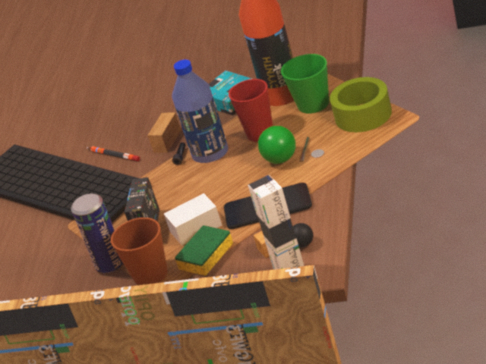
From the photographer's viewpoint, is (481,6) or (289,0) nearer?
(289,0)

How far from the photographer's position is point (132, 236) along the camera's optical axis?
2.195 metres

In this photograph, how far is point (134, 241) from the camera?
219.9cm

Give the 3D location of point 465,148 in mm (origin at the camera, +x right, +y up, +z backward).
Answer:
(626, 95, -3790)

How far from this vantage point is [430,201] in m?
3.638

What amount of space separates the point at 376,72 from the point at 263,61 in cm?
180.3

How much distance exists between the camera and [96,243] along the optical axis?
2.191 m

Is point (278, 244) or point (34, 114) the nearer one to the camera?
point (278, 244)

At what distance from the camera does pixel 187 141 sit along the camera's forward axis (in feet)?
7.914

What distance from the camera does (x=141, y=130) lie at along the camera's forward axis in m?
2.567

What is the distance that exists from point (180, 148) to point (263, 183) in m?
0.462

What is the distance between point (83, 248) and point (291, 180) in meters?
0.377

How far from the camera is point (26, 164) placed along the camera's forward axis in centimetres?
253.5

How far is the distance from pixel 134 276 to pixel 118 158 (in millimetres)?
392

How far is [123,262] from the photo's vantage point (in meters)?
2.159

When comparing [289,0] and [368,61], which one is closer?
[289,0]

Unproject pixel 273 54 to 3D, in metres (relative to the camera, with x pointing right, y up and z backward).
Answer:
(0.056, 0.233, -2.448)
